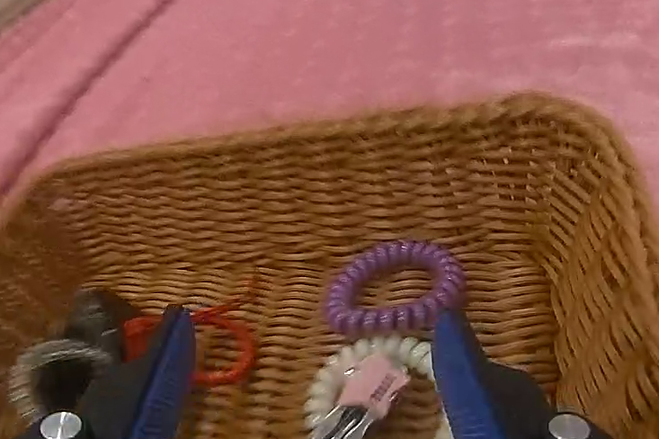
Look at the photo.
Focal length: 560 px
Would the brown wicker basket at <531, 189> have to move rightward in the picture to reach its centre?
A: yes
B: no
B
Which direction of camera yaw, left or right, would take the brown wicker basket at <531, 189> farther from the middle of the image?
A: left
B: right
A
